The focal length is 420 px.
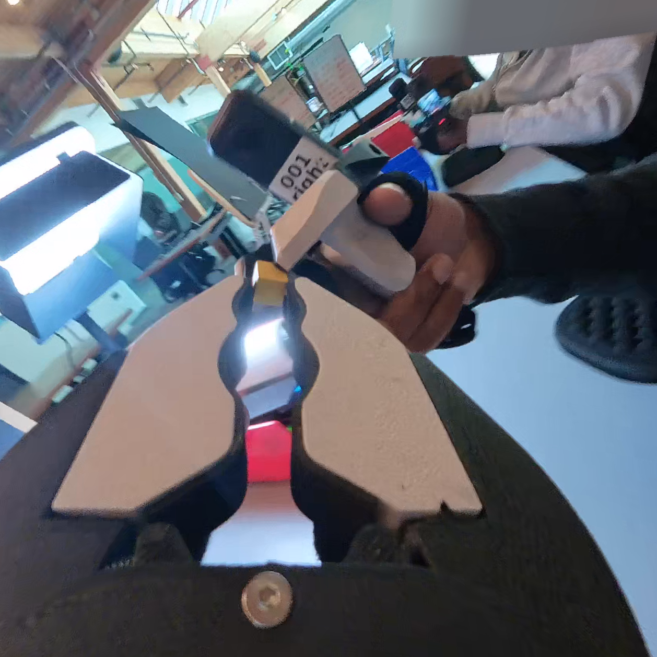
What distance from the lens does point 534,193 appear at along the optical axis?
29.3cm

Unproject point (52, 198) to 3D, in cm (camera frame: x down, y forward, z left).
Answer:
(-14.6, 42.5, 31.0)

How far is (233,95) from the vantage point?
0.773 feet

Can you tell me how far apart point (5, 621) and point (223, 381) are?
4.9 centimetres

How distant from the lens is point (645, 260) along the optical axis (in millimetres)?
305

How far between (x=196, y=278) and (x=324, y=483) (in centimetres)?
365.3

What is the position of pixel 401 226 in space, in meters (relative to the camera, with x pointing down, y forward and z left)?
(-0.044, 0.186, -0.029)

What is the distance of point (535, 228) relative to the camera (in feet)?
0.919

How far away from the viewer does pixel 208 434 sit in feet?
0.242

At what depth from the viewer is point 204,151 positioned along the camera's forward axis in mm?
1207

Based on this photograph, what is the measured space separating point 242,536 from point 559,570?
1.528 feet

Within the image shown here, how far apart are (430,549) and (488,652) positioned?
1.4 cm

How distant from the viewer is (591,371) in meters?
0.401

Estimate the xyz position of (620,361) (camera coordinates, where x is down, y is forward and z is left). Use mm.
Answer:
(25, 372, -226)

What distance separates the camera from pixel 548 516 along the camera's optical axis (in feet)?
0.229

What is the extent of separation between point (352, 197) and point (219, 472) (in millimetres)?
125

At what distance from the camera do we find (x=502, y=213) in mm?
276
